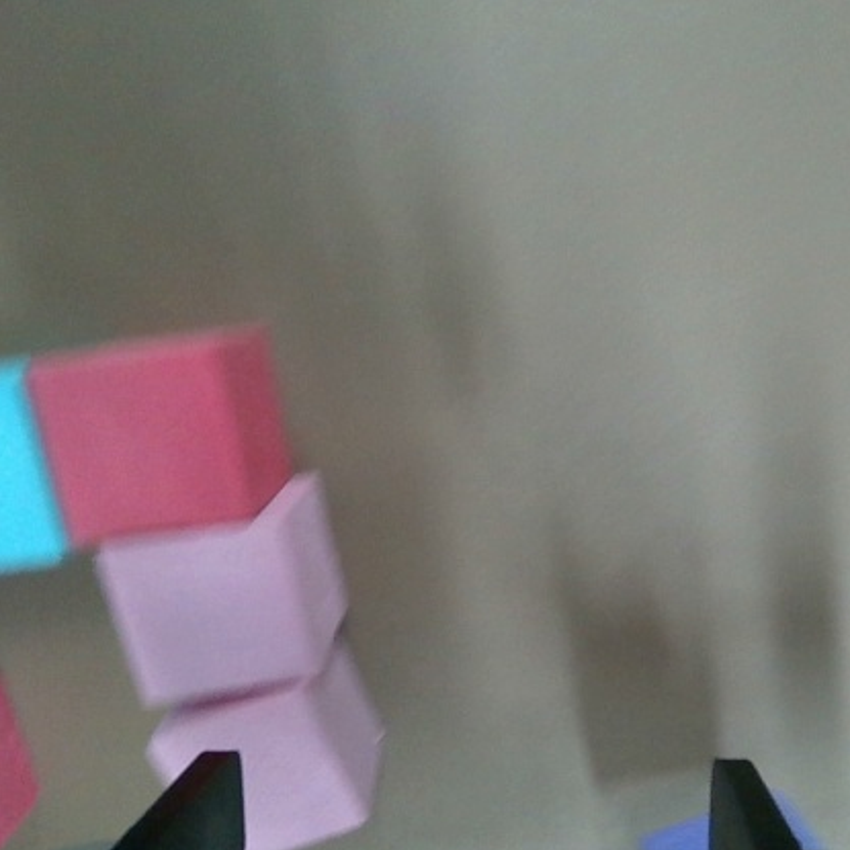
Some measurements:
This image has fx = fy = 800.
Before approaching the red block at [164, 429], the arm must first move 10.5 cm left and 7.6 cm up.
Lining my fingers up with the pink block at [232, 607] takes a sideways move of 9.0 cm left.
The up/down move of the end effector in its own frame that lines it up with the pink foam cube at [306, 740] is 3.5 cm down.
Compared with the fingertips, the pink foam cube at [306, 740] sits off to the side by 7.0 cm left.
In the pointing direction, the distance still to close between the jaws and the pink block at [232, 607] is 10.5 cm.
